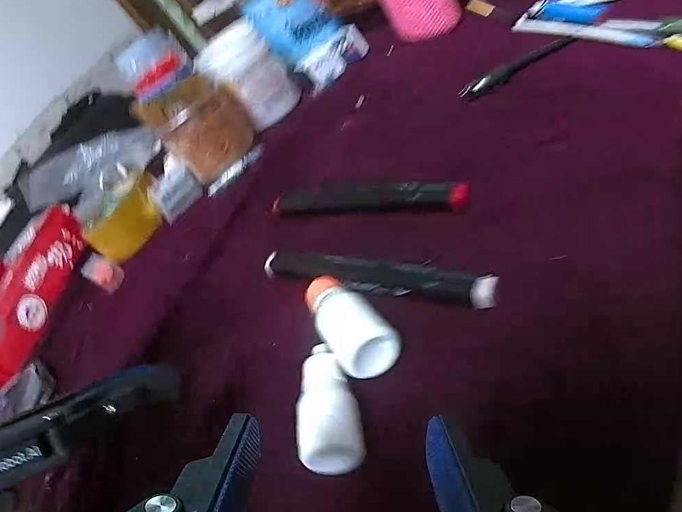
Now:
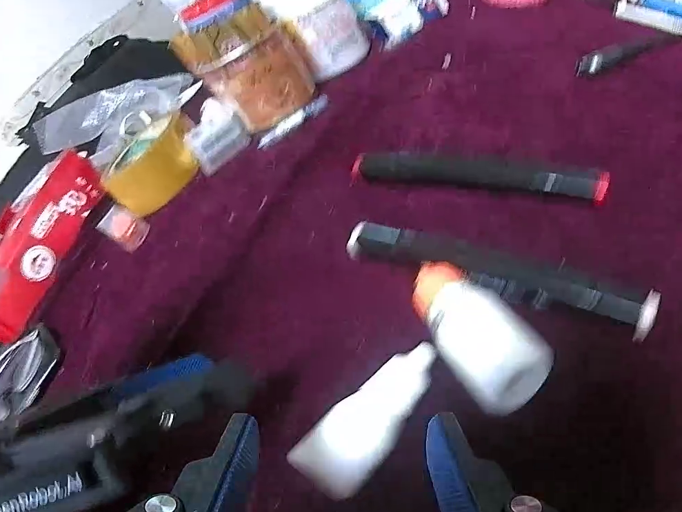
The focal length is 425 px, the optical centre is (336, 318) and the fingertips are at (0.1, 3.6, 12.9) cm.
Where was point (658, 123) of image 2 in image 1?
[533, 126]
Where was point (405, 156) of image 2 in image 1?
[313, 191]
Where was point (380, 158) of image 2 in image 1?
[294, 195]
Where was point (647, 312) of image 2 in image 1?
[481, 292]
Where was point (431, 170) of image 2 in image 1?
[327, 200]
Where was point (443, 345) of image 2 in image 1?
[323, 338]
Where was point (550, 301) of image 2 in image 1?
[408, 294]
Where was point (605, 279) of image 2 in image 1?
[455, 270]
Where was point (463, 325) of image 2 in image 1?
[333, 320]
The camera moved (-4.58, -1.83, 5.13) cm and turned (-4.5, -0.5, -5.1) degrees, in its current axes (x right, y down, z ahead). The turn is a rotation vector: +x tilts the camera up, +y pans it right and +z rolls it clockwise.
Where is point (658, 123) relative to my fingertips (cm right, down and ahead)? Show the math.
Same point in image 1: (533, 126)
Lens distortion: too large to triangulate
Depth by eye ≈ 17.6 cm
Right of the camera ≈ 18.9 cm
Down from the camera ≈ -11.5 cm
Offset = (right, down, depth) - fingertips = (18.9, -11.5, 17.6) - (0.1, 3.6, 12.9) = (18.8, -15.1, 4.7) cm
Between the fingers? no
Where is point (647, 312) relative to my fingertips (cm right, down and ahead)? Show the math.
Same point in image 1: (481, 292)
Lens distortion: too large to triangulate
Depth by eye ≈ 12.4 cm
Right of the camera ≈ 11.3 cm
Down from the camera ≈ -0.2 cm
Offset = (right, down, depth) - fingertips = (11.3, -0.2, 12.4) - (0.1, 3.6, 12.9) = (11.2, -3.8, -0.5) cm
Between the fingers? no
